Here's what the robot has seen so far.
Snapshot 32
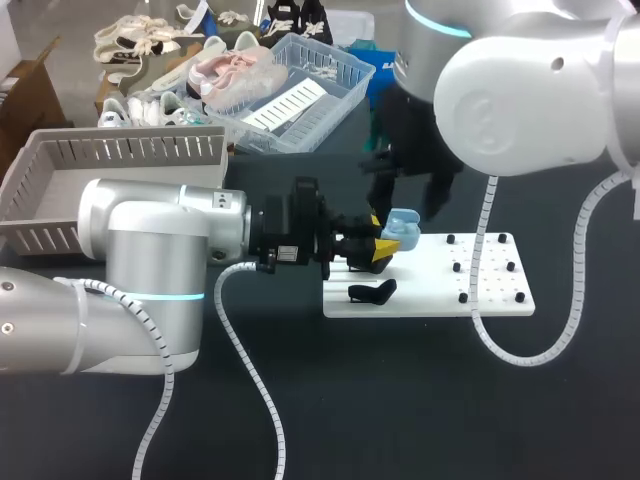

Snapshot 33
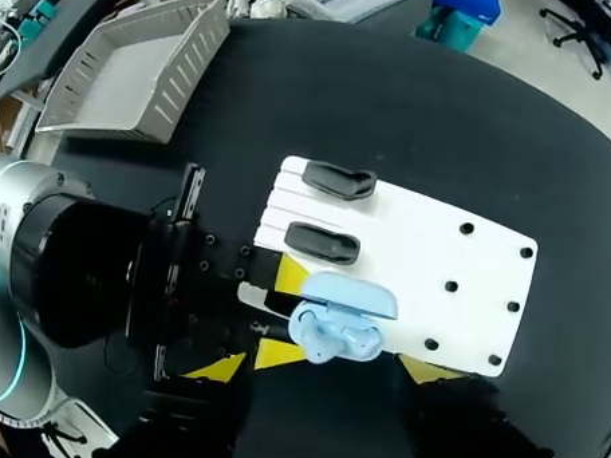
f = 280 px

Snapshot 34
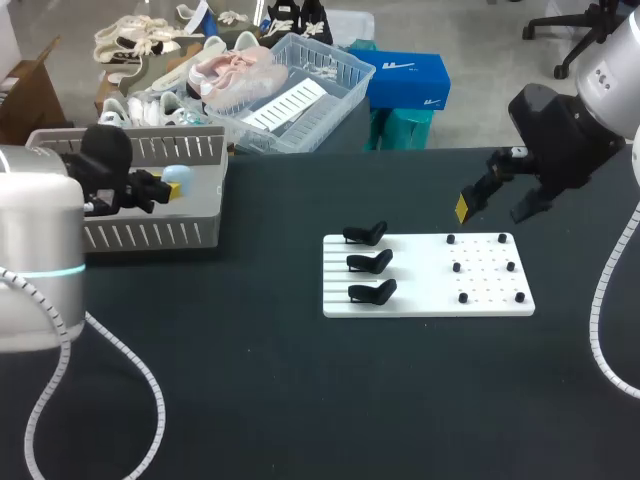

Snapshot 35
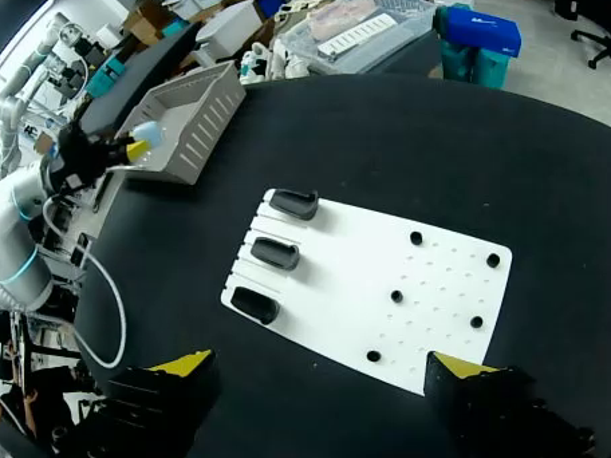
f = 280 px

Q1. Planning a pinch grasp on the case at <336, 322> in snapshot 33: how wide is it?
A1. The breadth of the case at <336, 322> in snapshot 33 is about 4.4 cm.

